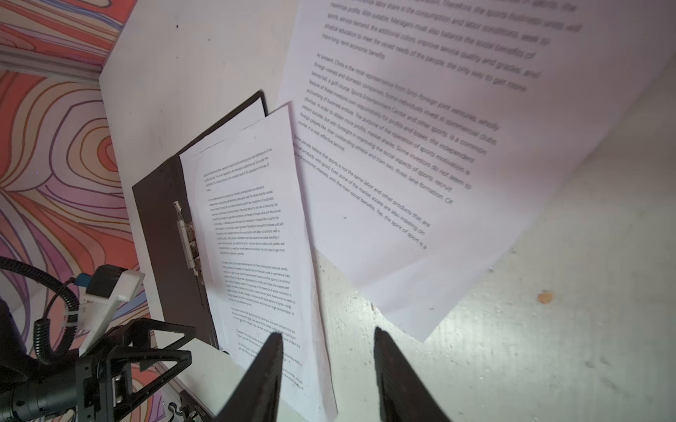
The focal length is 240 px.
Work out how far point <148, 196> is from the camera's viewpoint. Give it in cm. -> Roughly 48.3 cm.
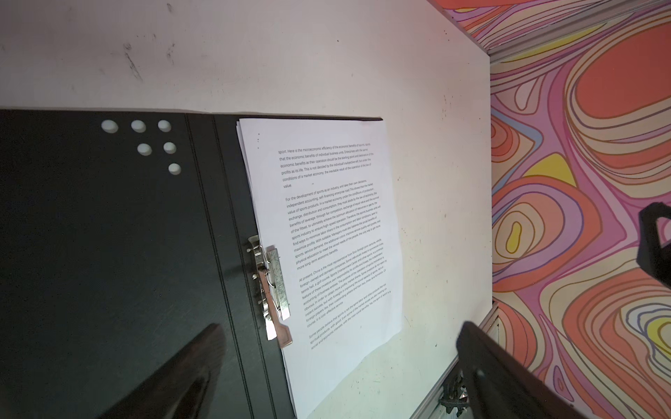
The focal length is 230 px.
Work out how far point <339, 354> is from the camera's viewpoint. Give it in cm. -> Roughly 29.4 cm.
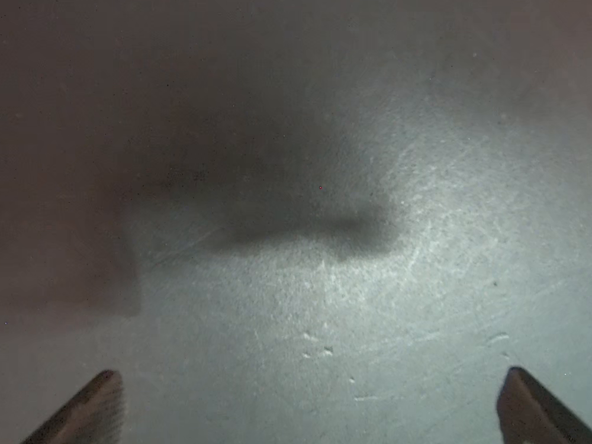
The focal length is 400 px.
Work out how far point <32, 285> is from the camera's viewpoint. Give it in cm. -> Roughly 10.7 cm.
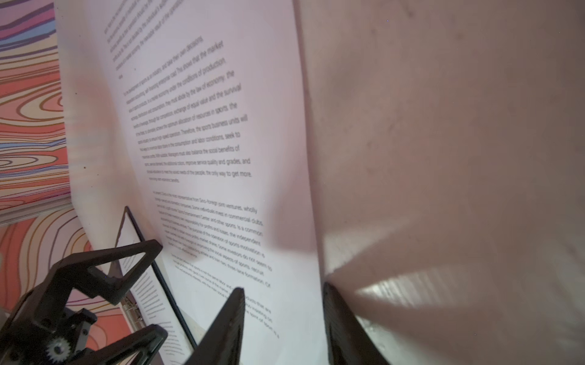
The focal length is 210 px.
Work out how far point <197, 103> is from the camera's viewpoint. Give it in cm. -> Roughly 11.8 cm.
